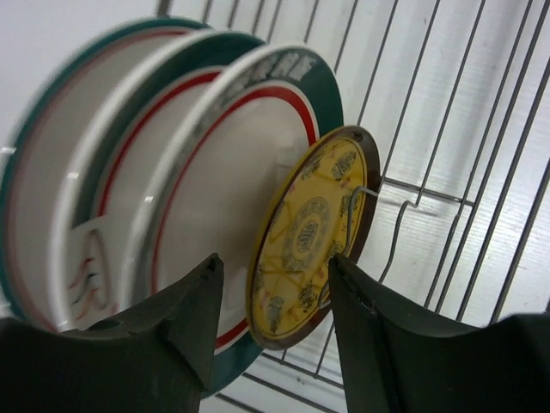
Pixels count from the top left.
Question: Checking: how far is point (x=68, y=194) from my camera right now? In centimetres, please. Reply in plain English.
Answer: Point (x=68, y=194) is at a depth of 11.5 cm.

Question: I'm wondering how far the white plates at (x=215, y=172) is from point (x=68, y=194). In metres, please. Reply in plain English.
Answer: The Euclidean distance from point (x=68, y=194) to the white plates at (x=215, y=172) measures 0.061 m.

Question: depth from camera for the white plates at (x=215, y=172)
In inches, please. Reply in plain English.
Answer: The white plates at (x=215, y=172) is at a depth of 6.2 in.

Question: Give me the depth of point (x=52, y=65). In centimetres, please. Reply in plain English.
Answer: The range from the camera to point (x=52, y=65) is 34.5 cm.

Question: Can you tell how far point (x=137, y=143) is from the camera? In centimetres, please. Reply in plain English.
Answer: Along the camera's viewing axis, point (x=137, y=143) is 13.2 cm out.

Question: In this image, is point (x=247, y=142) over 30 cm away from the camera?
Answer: nope

